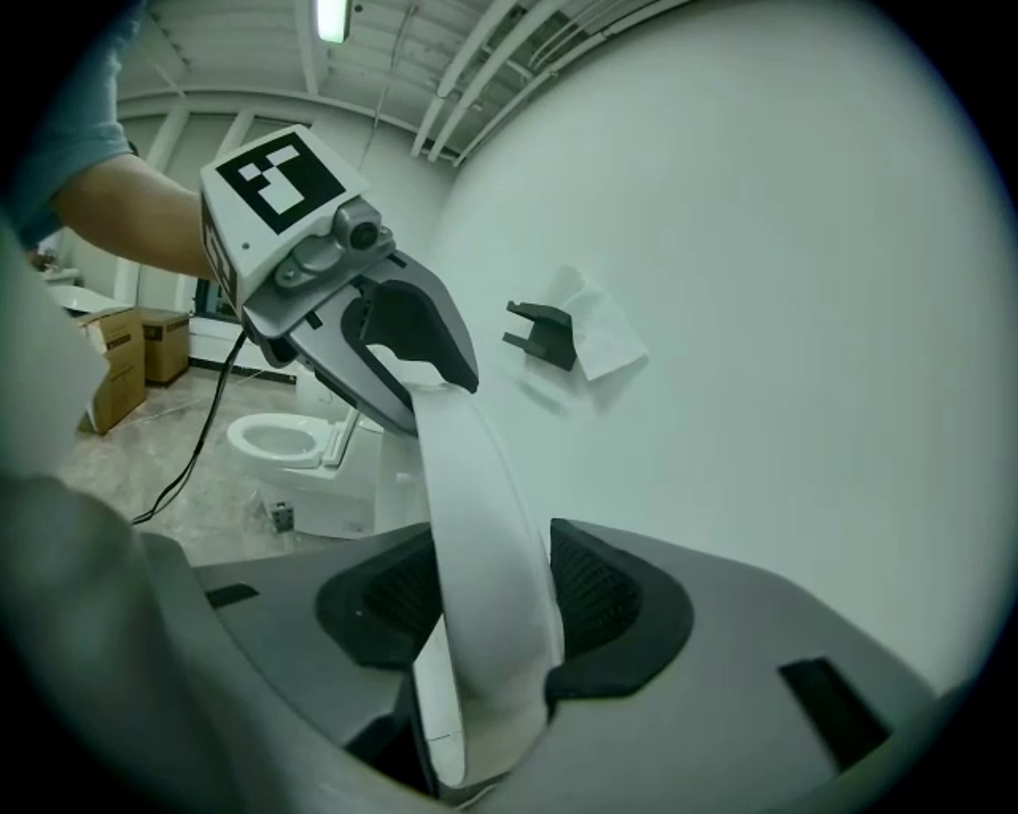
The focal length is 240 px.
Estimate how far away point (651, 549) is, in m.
0.062
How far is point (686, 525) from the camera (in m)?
0.250
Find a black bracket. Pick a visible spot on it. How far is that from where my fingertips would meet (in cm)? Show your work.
Where the fingertips would meet: pixel (490, 517), depth ≈ 10.7 cm
Black bracket: pixel (543, 333), depth ≈ 51.7 cm
Forward = object depth - fingertip depth = 51.7 - 10.7 = 41.0 cm
Right of the fingertips ≈ 9.1 cm
Down from the fingertips ≈ -21.0 cm
Straight-line distance = √(forward² + right² + down²) = √(41.0² + 9.1² + (-21.0)²) = 47.0 cm
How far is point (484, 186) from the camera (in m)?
1.086
